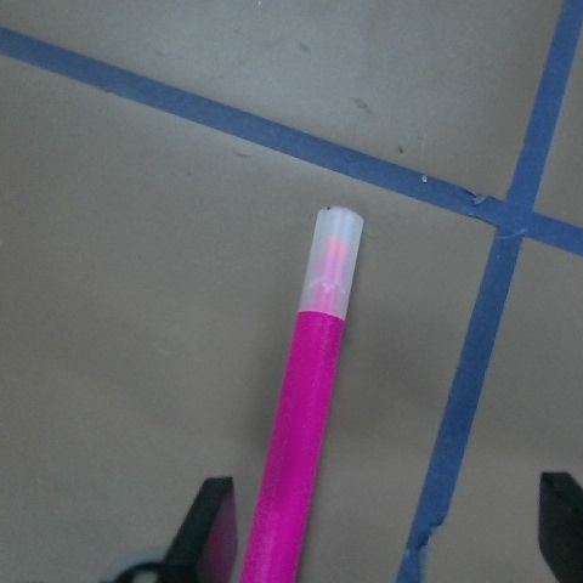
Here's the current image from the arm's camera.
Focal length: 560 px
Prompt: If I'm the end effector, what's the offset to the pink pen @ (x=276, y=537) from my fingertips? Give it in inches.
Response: left: 1.2, down: 0.5, forward: 0.1

